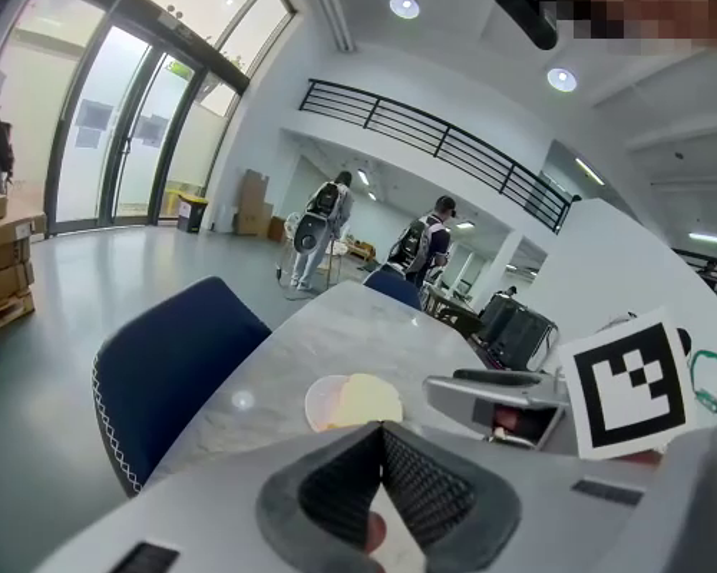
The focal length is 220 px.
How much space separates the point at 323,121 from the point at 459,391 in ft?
17.71

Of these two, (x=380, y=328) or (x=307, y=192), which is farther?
(x=307, y=192)

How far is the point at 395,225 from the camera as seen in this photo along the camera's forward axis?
5.74 m

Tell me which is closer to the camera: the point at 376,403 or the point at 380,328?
the point at 376,403

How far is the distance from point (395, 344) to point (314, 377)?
29.8cm

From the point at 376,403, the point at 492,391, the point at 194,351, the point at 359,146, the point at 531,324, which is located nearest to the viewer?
the point at 492,391

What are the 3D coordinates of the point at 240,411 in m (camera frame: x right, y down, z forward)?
(-0.156, 0.156, 0.233)

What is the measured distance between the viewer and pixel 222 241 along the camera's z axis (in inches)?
139.28

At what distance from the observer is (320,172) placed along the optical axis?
18.310 feet

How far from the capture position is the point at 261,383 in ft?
0.96

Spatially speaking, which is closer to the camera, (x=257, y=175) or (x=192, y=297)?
(x=192, y=297)

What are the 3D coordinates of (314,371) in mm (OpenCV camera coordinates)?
(-79, 149, 361)

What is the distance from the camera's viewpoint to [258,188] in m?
4.28

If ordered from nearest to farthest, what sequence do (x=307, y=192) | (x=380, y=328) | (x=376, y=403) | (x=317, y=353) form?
(x=376, y=403) < (x=317, y=353) < (x=380, y=328) < (x=307, y=192)

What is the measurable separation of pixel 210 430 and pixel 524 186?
541.6cm

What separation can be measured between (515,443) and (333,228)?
2610mm

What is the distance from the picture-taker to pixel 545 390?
10.0 cm

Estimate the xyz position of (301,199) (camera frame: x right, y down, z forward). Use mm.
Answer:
(-1509, -2318, 5615)

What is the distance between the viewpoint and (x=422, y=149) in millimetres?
3853

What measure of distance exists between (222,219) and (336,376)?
4.61 m

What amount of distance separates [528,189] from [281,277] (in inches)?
194.78

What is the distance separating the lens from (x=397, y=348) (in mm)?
566

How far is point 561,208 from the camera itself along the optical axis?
3453mm
